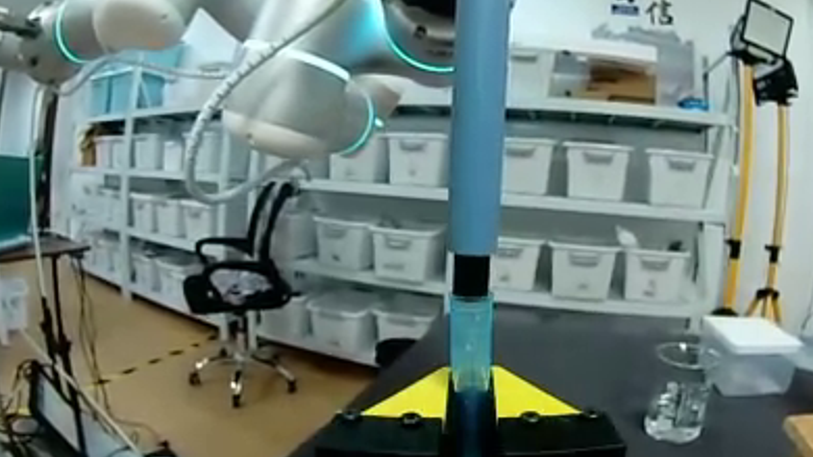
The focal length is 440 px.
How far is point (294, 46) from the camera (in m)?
0.308
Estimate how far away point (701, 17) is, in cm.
210.6
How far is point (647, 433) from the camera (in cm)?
35.6
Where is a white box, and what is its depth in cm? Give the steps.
Pixel: (597, 163)
Edge pixels: (597, 145), (597, 199)
Span in the image = 199 − 145 = 54 px
Physical span ≈ 22.7 cm
Depth = focal length × physical span / span in the image = 440 × 22.7 / 54 = 185.0 cm
